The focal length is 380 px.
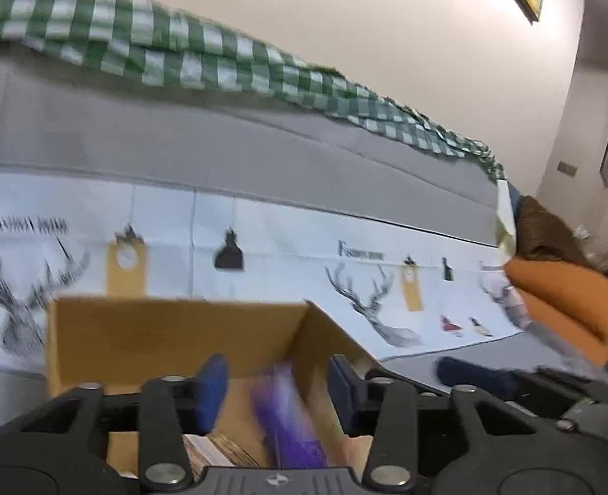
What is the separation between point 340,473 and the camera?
5.9cm

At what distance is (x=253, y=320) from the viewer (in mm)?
387

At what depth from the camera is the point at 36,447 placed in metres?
0.05

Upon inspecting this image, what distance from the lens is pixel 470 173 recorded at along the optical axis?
1.05m

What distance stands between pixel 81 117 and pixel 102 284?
23.5cm

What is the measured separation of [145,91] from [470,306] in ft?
3.03

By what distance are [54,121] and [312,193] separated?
454 mm

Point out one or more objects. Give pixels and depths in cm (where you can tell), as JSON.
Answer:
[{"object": "open cardboard box", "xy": [168, 328], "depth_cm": 33.2}, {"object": "blurred purple snack packet", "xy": [286, 420]}]

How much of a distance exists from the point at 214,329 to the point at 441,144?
80.5cm

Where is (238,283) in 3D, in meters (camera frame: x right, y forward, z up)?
(-0.105, 0.605, -0.058)

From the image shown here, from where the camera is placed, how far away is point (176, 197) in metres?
0.54

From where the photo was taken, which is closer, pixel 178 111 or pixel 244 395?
pixel 244 395

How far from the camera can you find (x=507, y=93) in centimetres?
128.3

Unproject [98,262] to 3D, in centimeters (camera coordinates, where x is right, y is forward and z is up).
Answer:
(-28.5, 48.0, -1.7)

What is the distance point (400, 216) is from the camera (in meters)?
0.86

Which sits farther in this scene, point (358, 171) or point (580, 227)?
point (580, 227)

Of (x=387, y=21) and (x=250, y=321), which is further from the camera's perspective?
(x=387, y=21)

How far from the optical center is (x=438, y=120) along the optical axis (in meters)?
1.08
